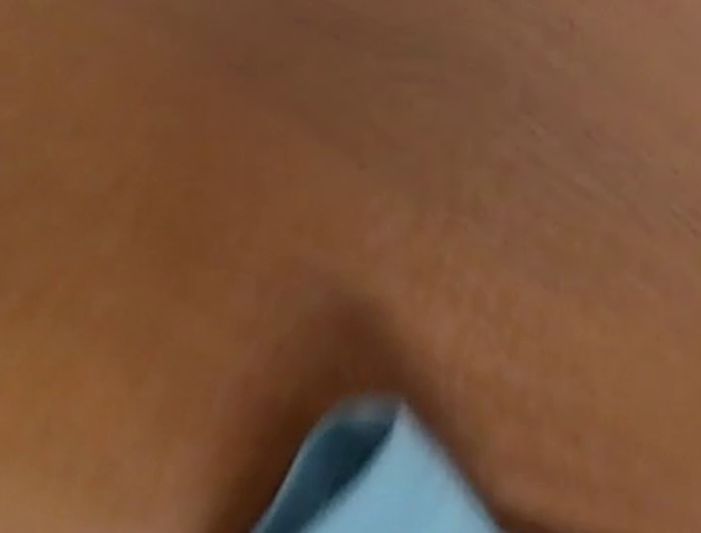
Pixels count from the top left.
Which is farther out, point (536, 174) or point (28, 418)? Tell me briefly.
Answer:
Point (536, 174) is deeper.
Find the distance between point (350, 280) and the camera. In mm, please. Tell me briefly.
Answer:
Estimated at 186 millimeters.
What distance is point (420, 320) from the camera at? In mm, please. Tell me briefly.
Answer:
Its depth is about 190 millimeters.
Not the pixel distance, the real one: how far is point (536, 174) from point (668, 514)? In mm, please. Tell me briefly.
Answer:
Around 98 millimeters, point to point.
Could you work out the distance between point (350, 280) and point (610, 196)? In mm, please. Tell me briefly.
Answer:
It comes to 73 millimeters.
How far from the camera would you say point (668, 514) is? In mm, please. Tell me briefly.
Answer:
The camera is 208 millimeters from point (668, 514).
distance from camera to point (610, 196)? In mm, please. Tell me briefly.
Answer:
Approximately 208 millimeters.
